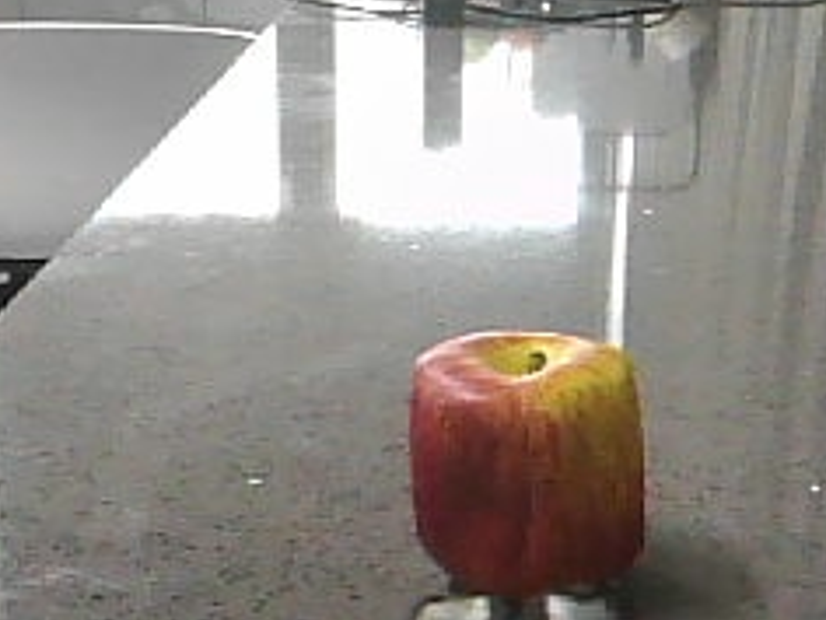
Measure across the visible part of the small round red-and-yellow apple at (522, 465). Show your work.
Real span: about 6.4 cm
Edges: (411, 465), (645, 465)
Span in the image = 645 - 411 = 234 px
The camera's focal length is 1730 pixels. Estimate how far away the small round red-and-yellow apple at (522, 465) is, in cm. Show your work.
Distance from the camera = focal length * real span / span in the image = 1730 * 6.4 / 234 = 47.3 cm
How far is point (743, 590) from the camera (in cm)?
48.2
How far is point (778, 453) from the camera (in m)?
0.587
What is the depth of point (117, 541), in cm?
49.8
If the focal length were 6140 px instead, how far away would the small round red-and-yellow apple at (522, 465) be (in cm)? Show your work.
Distance from the camera = focal length * real span / span in the image = 6140 * 6.4 / 234 = 167.9 cm
